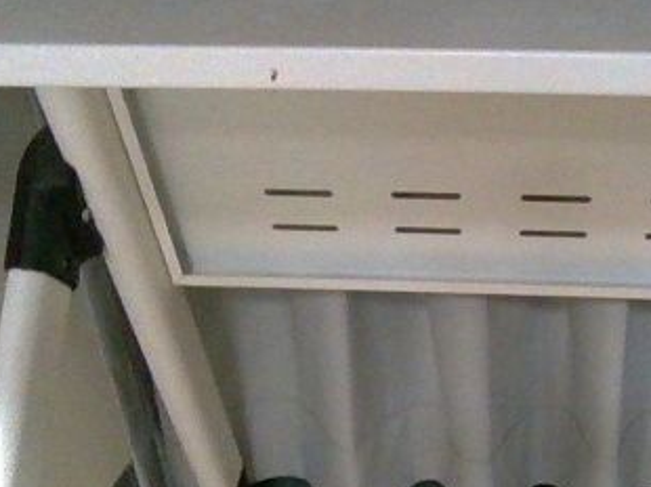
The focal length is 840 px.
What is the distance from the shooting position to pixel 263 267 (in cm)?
69.8

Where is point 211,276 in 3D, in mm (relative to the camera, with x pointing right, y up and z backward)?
(-91, -28, -705)

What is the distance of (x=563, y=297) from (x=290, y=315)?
0.24m

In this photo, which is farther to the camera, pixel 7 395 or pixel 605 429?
pixel 605 429

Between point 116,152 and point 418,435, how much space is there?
0.38 meters

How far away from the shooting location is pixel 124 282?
64.4cm

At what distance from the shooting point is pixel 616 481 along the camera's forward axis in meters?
0.72

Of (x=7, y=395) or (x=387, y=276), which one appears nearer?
(x=7, y=395)

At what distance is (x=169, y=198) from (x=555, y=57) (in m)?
0.39

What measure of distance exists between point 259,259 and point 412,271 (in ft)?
0.41

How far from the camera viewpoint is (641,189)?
58.4cm

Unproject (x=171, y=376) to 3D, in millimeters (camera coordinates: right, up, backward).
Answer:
(-125, -111, -711)

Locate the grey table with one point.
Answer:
(628, 24)

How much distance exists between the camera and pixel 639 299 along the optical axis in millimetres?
669

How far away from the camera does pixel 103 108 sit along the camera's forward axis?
582 mm

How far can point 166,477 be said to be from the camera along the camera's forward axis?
822 mm

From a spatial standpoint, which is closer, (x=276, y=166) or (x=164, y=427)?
(x=276, y=166)

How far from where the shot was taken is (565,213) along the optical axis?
24.36 inches
